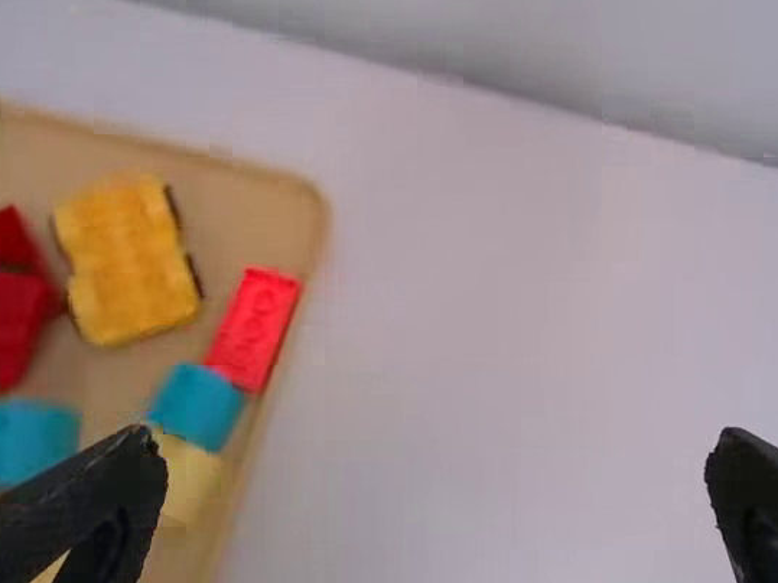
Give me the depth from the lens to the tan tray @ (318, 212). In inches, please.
The range from the camera to the tan tray @ (318, 212) is 14.3 inches.

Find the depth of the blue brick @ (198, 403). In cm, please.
The distance between the lens and the blue brick @ (198, 403) is 26.9 centimetres.

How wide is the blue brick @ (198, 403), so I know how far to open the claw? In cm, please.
The blue brick @ (198, 403) has a width of 4.1 centimetres.

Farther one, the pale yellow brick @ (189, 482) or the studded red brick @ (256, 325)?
For the pale yellow brick @ (189, 482) versus the studded red brick @ (256, 325), the deeper object is the studded red brick.

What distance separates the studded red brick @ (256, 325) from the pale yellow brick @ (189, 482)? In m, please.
The vector from the studded red brick @ (256, 325) to the pale yellow brick @ (189, 482) has a length of 0.084 metres.

